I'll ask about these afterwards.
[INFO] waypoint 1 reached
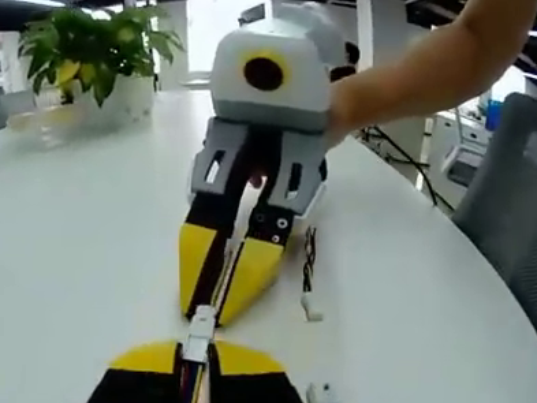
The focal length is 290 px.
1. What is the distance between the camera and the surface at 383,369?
11.9 centimeters
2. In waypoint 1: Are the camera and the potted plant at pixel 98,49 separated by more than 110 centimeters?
no
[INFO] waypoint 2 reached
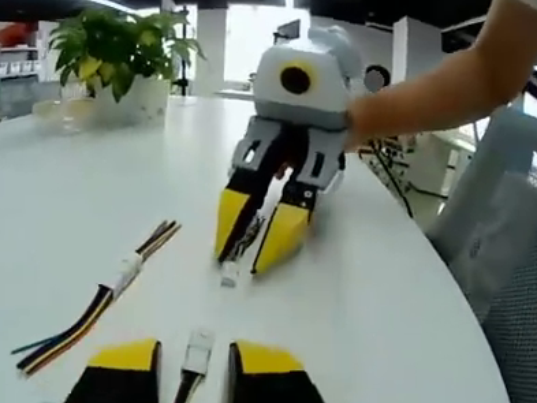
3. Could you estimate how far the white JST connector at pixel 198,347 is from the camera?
12.0 centimeters
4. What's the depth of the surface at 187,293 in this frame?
15.4 centimeters
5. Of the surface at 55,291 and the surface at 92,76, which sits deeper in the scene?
the surface at 92,76
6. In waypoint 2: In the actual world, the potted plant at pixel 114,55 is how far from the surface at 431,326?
68.3 centimeters
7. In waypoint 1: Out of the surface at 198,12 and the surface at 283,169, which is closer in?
the surface at 283,169
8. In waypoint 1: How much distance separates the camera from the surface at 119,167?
34.0 centimeters
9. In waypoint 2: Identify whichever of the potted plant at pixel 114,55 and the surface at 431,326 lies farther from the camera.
the potted plant at pixel 114,55
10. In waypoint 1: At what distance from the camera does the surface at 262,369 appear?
8.2 centimeters
